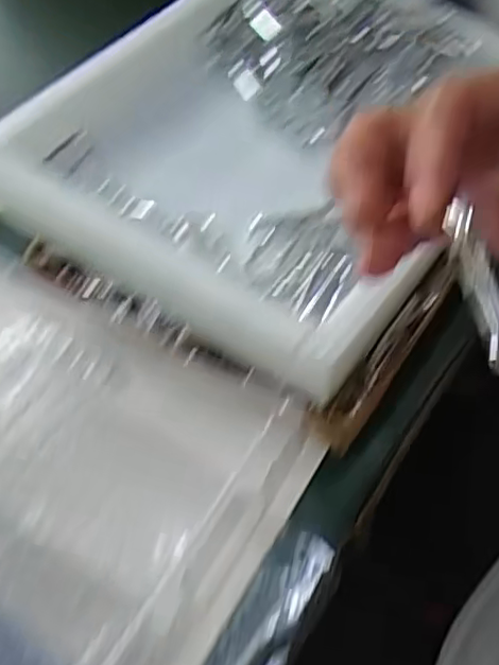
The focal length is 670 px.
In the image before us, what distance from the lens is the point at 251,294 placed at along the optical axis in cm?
39.7

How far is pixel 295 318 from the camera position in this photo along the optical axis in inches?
15.04

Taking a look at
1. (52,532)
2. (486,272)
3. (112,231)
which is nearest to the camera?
(486,272)

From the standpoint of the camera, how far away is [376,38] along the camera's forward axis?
20.39 inches

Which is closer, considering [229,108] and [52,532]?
[52,532]

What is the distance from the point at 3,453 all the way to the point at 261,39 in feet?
1.196

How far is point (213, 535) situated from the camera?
0.315 meters

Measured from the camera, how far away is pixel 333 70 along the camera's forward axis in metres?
0.512

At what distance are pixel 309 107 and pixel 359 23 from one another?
94 millimetres

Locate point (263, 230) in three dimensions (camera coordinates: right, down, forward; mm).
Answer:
(10, -64, 423)

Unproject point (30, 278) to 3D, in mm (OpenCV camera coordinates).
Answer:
(-136, -34, 436)

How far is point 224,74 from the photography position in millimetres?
524

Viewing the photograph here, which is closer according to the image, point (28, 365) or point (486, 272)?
point (486, 272)

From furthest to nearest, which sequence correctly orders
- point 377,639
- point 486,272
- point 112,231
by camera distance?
point 377,639
point 112,231
point 486,272

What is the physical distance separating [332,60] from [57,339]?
0.302 m

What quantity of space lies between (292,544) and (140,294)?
0.180 meters

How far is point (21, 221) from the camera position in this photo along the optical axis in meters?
0.454

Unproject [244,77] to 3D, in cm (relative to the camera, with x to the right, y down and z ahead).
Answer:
(-0.3, -19.3, 50.8)

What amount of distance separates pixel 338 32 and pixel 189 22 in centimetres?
11.6

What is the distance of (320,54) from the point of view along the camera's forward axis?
521 mm

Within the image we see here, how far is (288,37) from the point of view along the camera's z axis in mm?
524

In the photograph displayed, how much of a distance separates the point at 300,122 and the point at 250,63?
7.5 centimetres

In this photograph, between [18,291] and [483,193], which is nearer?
[483,193]
